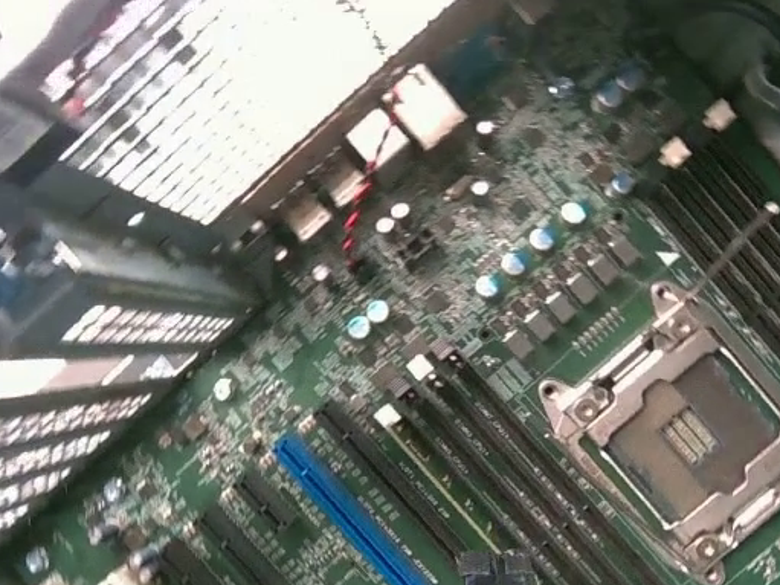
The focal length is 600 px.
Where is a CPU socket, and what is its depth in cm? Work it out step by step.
Position in the image: (693, 439)
Edges: (616, 352), (764, 521)
Span in pixels = √((764 - 616)² + (521 - 352)²) = 225 px
True span ≈ 8.4 cm
Distance from the camera = focal length × true span / span in pixels = 600 × 8.4 / 225 = 22.4 cm
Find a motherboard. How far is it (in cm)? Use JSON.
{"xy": [533, 358], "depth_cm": 22.6}
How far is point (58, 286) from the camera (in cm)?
12.1
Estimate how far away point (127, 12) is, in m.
0.104
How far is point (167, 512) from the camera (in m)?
0.231
